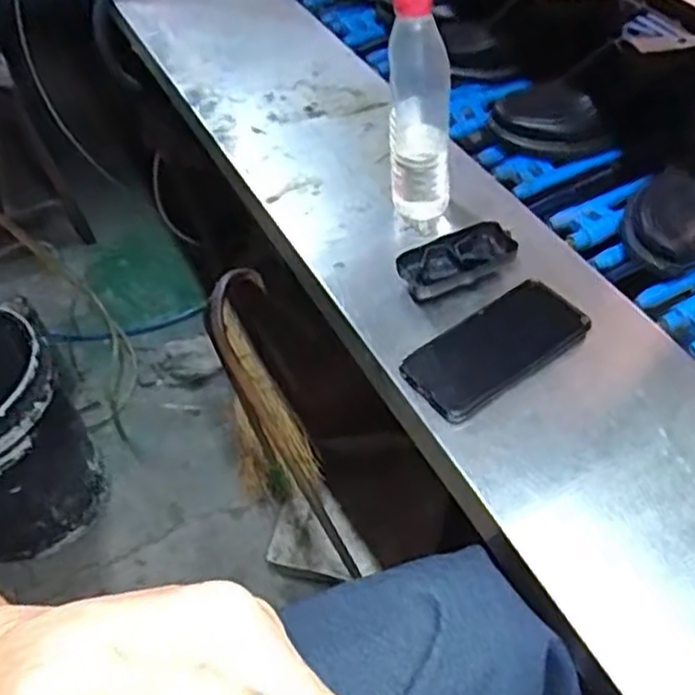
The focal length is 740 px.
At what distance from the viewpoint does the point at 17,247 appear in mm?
1818

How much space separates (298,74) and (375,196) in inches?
11.25

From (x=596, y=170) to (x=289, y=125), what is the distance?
0.383m

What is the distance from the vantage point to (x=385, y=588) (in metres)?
0.467

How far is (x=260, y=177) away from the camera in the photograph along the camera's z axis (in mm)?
845

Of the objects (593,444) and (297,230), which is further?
(297,230)

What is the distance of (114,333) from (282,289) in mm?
548

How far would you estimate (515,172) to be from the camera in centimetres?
87.6

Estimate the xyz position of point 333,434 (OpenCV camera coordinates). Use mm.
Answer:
(-25, 173, 1468)

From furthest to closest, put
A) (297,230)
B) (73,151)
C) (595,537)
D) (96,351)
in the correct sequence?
(73,151) → (96,351) → (297,230) → (595,537)

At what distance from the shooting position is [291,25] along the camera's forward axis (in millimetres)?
1088

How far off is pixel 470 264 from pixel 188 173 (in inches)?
52.20

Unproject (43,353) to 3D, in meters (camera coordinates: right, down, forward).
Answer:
(-0.492, 0.012, 1.256)

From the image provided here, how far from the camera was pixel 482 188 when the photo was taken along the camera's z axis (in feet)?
2.751

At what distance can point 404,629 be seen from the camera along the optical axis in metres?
0.438

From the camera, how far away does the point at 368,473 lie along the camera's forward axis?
1442 millimetres

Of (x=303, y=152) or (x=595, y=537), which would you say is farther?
(x=303, y=152)

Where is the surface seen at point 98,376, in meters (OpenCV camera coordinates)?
(-0.583, 0.072, 1.799)

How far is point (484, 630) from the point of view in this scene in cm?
44.5

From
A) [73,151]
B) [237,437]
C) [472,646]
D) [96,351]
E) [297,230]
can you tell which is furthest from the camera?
[73,151]

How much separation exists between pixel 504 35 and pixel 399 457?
2.550 ft

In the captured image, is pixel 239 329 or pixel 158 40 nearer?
pixel 158 40

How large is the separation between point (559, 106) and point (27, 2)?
4.443 feet
